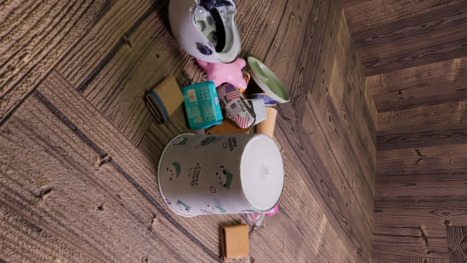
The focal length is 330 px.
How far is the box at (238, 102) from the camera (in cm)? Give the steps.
Endpoints: (217, 87), (253, 125)
Real span ≈ 16.7 cm
Span in pixels = √((253 − 217)² + (125 − 87)²) = 52 px
Depth = focal length × real span / span in pixels = 330 × 16.7 / 52 = 106.0 cm
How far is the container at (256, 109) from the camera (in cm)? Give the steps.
Endpoints: (233, 116), (266, 116)
Real span ≈ 12.0 cm
Span in pixels = 266 − 233 = 33 px
Depth = focal length × real span / span in pixels = 330 × 12.0 / 33 = 120.0 cm
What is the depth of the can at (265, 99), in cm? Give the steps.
Endpoints: (252, 94), (275, 105)
Real span ≈ 10.0 cm
Span in pixels = √((275 − 252)² + (105 − 94)²) = 25 px
Depth = focal length × real span / span in pixels = 330 × 10.0 / 25 = 132.0 cm
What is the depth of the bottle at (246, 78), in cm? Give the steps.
Endpoints: (247, 71), (239, 91)
Real span ≈ 7.6 cm
Span in pixels = √((247 − 239)² + (91 − 71)²) = 22 px
Depth = focal length × real span / span in pixels = 330 × 7.6 / 22 = 114.0 cm
